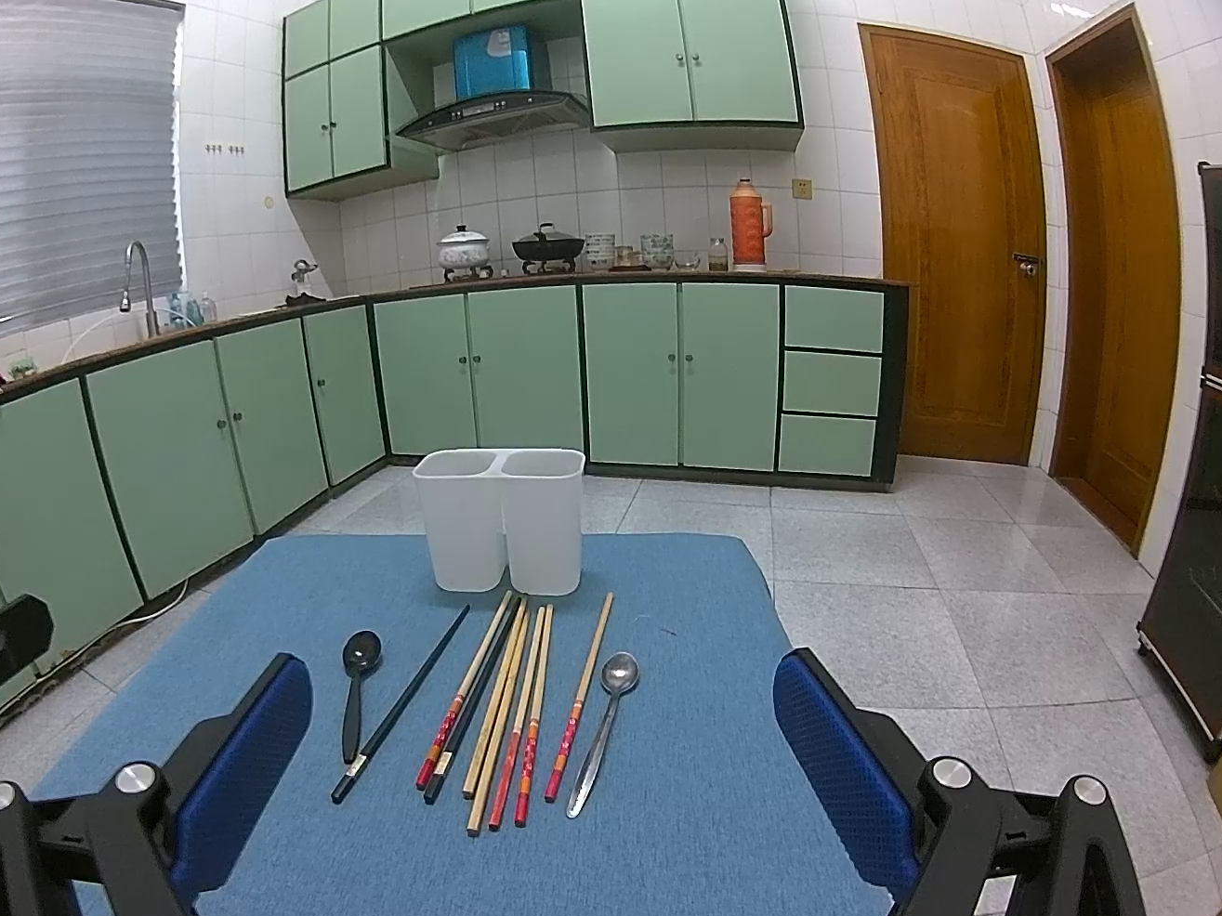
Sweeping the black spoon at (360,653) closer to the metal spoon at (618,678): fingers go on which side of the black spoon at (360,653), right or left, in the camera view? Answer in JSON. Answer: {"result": "left"}
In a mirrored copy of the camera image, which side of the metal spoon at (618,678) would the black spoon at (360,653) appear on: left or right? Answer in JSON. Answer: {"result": "right"}
